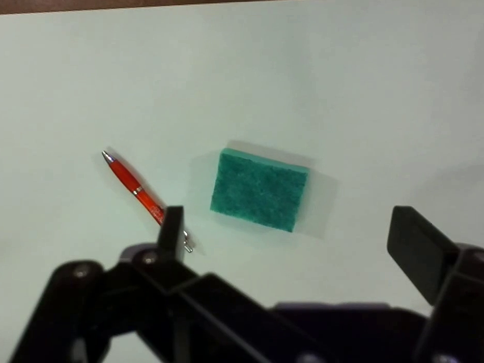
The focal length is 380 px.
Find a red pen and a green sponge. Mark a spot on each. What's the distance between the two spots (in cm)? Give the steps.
Red pen: pixel (129, 180), depth ≈ 39.2 cm
Green sponge: pixel (260, 183), depth ≈ 35.3 cm
Difference across the image ≈ 13.1 cm
Depth difference = 39.2 - 35.3 = 3.9 cm
Total distance = √(difference across the image² + depth difference²) = √(13.1² + 3.9²) = 13.7 cm
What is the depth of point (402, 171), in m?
0.340
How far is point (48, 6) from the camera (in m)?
1.077
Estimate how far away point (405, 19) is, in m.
0.303
